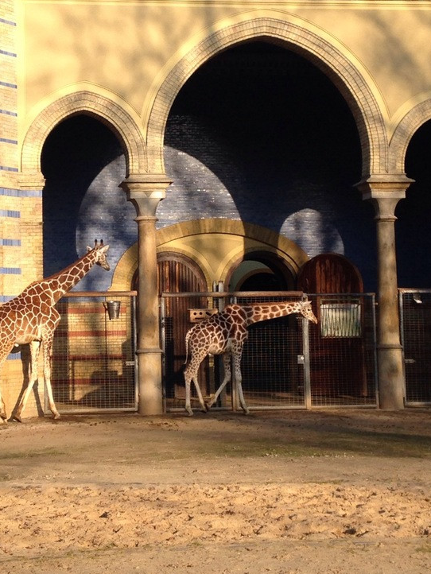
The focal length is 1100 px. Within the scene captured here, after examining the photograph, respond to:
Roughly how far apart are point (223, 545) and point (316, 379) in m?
14.7

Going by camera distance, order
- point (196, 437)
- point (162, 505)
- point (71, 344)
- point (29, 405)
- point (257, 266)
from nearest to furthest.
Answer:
point (162, 505), point (196, 437), point (29, 405), point (71, 344), point (257, 266)

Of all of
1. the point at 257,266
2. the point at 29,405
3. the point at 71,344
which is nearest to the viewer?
the point at 29,405

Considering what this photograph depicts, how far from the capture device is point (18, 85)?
19094 millimetres

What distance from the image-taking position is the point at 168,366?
25040 mm

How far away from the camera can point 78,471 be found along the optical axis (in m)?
12.1

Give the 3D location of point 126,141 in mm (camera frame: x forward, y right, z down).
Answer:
(19638, -1593, -2609)

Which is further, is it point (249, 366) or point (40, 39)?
point (249, 366)

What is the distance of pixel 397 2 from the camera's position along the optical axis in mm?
20580

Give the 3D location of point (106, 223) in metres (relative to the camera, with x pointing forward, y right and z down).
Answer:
(24.74, -2.47, -1.45)

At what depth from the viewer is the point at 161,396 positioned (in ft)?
64.4

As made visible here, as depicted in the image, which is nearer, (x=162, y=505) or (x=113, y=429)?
(x=162, y=505)

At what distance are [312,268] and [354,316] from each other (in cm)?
229

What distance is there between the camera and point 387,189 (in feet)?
67.2

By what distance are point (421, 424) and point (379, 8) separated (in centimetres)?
791

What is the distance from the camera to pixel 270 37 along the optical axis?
20279mm

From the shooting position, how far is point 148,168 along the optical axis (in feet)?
64.7

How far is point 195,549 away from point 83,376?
14.9m

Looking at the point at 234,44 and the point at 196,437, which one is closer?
the point at 196,437

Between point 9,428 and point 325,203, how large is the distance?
11.0 meters

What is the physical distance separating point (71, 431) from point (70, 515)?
7.44 m

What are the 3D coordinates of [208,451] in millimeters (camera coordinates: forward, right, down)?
(13939, -93, 2048)

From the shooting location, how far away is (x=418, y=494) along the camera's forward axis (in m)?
10.4
